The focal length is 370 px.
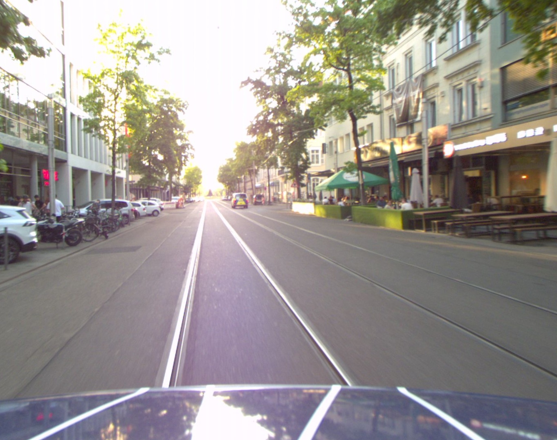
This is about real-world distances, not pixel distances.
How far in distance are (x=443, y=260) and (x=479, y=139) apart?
9112 mm

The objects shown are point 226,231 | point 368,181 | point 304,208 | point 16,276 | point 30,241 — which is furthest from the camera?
point 304,208

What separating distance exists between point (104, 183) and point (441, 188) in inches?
998

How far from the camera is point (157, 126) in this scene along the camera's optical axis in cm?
3359

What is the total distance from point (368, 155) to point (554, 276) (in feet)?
65.9

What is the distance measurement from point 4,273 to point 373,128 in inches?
1184

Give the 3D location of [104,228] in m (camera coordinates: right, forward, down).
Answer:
(-8.58, 17.00, 0.42)

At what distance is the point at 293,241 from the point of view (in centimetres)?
1351

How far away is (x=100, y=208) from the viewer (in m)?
18.9

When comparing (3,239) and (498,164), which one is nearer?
(3,239)

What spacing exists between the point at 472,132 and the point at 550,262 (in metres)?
12.6

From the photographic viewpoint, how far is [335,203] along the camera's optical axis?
2899 cm

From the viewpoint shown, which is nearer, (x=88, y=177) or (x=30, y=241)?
(x=30, y=241)

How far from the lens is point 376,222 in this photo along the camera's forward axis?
19.3 metres

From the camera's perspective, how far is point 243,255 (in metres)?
10.4

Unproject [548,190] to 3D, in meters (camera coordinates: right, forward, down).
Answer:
(6.92, 11.36, -0.82)

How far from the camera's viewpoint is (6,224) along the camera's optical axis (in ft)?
28.4

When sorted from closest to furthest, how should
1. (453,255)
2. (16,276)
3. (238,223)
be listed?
(16,276) → (453,255) → (238,223)

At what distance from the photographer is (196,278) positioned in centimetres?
748

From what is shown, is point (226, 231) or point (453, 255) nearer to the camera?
point (453, 255)

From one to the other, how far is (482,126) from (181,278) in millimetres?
18083

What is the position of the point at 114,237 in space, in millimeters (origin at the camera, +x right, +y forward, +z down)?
(-7593, 15984, 838)

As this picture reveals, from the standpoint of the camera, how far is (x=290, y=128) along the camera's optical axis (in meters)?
35.0
